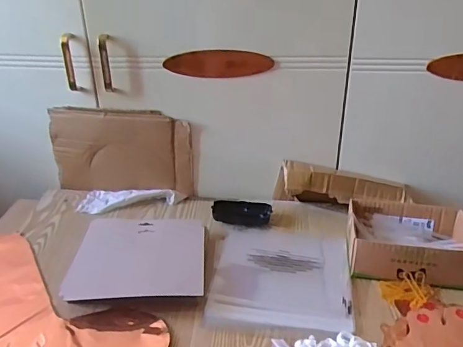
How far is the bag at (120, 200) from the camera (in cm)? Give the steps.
Edges: (77, 205), (176, 192)
Real span ≈ 19.5 cm
Apparent span = √((176 - 77)² + (205 - 192)²) = 100 px
Focal length ≈ 430 px
Depth = focal length · real span / apparent span = 430 · 19.5 / 100 = 83.8 cm
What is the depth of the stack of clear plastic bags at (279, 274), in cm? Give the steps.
Edges: (212, 278), (351, 291)
Real span ≈ 22.2 cm
Apparent span = √((351 - 212)² + (291 - 278)²) = 140 px
Depth = focal length · real span / apparent span = 430 · 22.2 / 140 = 68.2 cm
